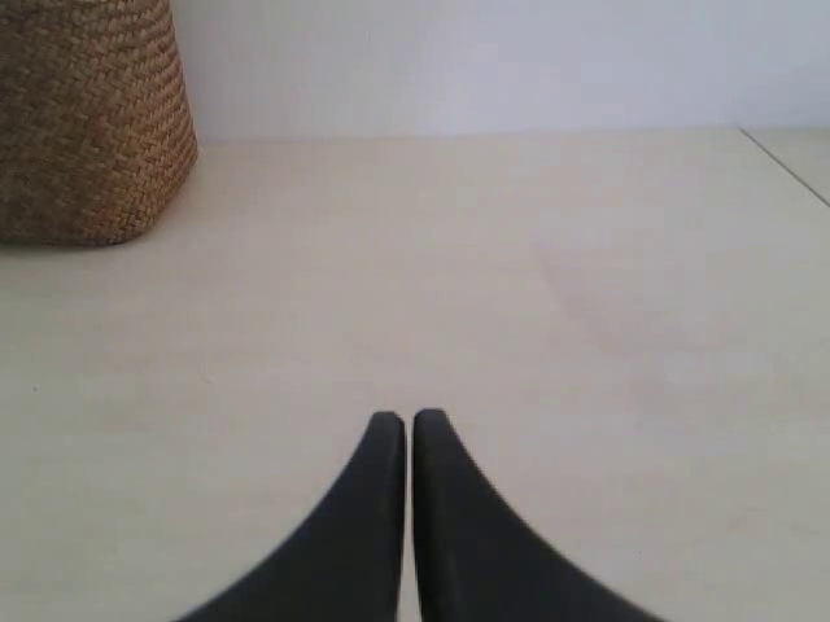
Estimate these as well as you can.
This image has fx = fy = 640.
<question>how far up or down should you move the gripper, in its own frame, to line up on the wicker basket located at column 91, row 123? Write numbers in words.</question>
<answer>twenty millimetres up</answer>
<question>Does the TCP fall short of the wicker basket located at column 91, row 123 after 830 millimetres along its heading? True or false?</question>
<answer>false</answer>
<question>Horizontally speaking, is the wicker basket located at column 91, row 123 right of the tool tip? True or false?</question>
<answer>false</answer>
